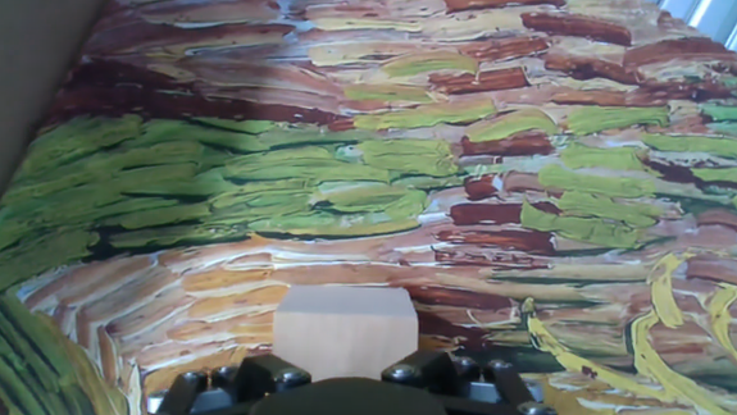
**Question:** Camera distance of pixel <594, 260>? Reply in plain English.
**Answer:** The depth of pixel <594, 260> is 29.3 centimeters.

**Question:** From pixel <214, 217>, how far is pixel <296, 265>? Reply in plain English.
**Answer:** Pixel <296, 265> lies at a distance from pixel <214, 217> of about 4.7 centimeters.

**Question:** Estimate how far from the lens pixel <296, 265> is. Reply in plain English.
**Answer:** The distance between the lens and pixel <296, 265> is 28.8 centimeters.

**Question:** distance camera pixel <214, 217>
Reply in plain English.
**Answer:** Along the camera's viewing axis, pixel <214, 217> is 28.5 centimeters out.

